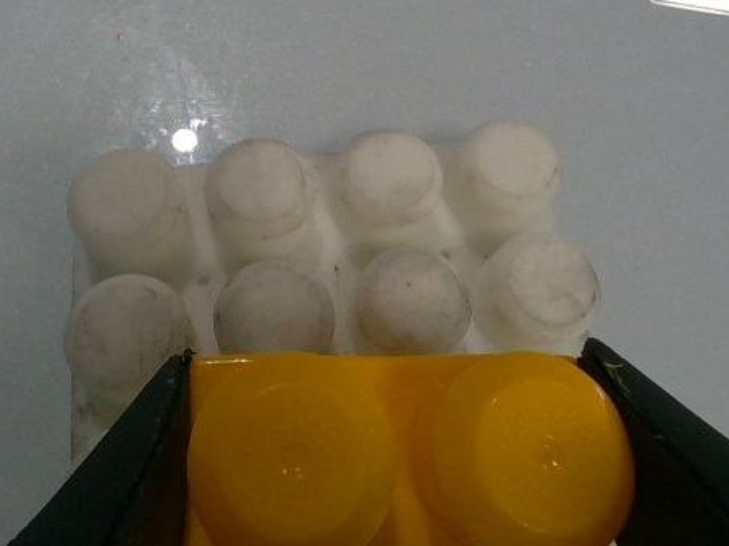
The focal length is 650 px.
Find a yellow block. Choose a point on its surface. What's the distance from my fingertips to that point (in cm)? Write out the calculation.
Where the fingertips would meet: pixel (365, 348), depth ≈ 10.2 cm
Yellow block: pixel (487, 461), depth ≈ 7.5 cm
Ahead = object depth - fingertip depth = 7.5 - 10.2 = -2.7 cm
Right of the fingertips ≈ 1.2 cm
Down from the fingertips ≈ 0.8 cm
Total distance = √(ahead² + right² + down²) = √((-2.7)² + 1.2² + 0.8²) = 3.1 cm
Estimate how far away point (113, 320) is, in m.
0.12
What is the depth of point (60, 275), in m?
0.16
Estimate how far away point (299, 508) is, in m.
0.07
